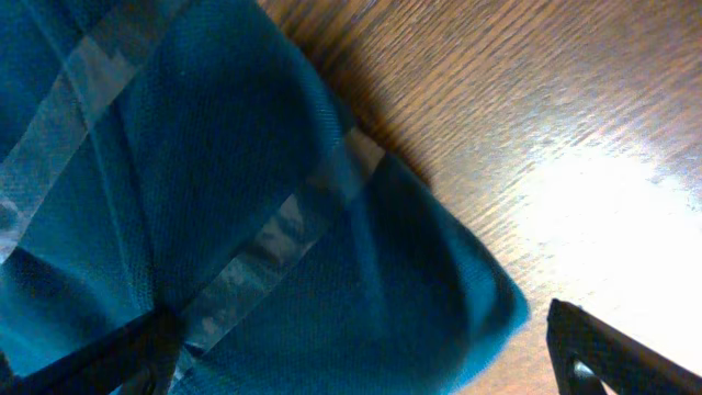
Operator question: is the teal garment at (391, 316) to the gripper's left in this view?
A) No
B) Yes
A
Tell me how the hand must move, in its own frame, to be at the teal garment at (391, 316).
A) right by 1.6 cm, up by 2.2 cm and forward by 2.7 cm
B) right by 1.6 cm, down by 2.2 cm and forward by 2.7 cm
B
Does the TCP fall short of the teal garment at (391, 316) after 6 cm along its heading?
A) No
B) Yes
A
